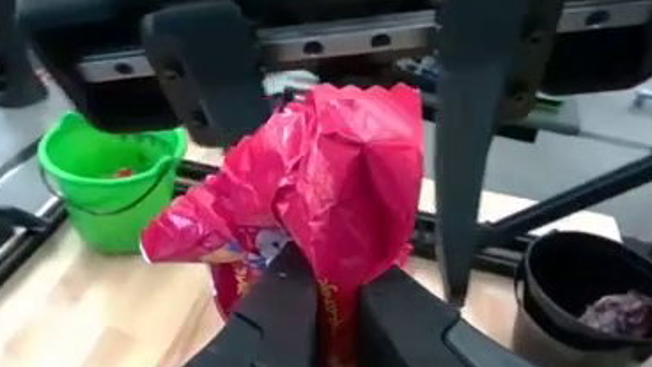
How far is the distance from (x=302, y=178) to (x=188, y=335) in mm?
558

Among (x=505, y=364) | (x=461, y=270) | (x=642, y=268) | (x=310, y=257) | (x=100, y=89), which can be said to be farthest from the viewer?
(x=642, y=268)

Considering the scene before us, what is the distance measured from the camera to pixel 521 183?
2.424 m

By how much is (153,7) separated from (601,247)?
2.000 feet

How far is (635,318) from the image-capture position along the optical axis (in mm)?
578

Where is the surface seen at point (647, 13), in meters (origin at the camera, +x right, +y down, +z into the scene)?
(0.088, -0.047, 0.164)

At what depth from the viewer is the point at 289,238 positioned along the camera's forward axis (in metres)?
0.102

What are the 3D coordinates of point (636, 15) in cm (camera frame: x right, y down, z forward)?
(8.5, -4.7, 16.4)

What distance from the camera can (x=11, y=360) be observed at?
554 mm

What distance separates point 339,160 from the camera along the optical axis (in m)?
0.091

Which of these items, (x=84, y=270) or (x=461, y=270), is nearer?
(x=461, y=270)

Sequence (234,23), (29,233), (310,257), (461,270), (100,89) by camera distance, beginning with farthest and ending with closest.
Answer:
(29,233) > (100,89) > (234,23) > (461,270) > (310,257)

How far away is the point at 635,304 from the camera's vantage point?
0.588m

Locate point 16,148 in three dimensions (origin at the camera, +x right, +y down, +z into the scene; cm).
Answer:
(-129.9, -14.8, 229.8)

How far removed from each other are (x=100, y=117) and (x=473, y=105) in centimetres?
12.5

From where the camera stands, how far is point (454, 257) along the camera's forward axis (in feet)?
0.430

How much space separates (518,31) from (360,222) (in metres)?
0.084

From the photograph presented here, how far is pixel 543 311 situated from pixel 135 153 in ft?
1.669

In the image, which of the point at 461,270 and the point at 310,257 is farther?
the point at 461,270

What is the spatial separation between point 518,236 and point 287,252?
2.347ft

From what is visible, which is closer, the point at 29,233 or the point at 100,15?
the point at 100,15

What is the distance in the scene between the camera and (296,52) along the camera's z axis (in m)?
0.169

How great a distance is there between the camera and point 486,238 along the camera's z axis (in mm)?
720
